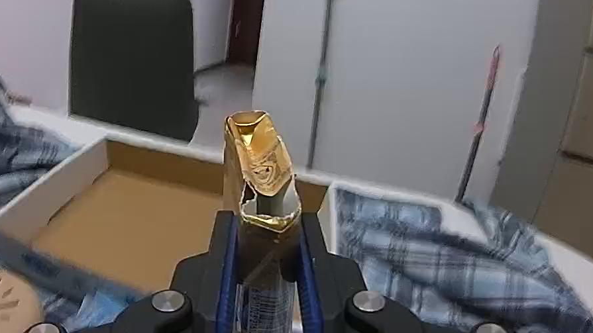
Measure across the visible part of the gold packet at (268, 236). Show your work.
True span: about 1.6 cm
Opposite edges: (237, 239), (299, 235)
Apparent span = sqrt((299 - 237)^2 + (239 - 235)^2) = 62 px
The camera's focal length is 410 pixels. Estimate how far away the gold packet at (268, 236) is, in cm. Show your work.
Depth = focal length * true span / apparent span = 410 * 1.6 / 62 = 10.6 cm
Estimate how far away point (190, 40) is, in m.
1.181
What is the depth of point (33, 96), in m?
1.997
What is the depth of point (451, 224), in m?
0.409
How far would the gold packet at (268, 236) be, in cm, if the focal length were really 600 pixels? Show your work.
Depth = focal length * true span / apparent span = 600 * 1.6 / 62 = 15.5 cm
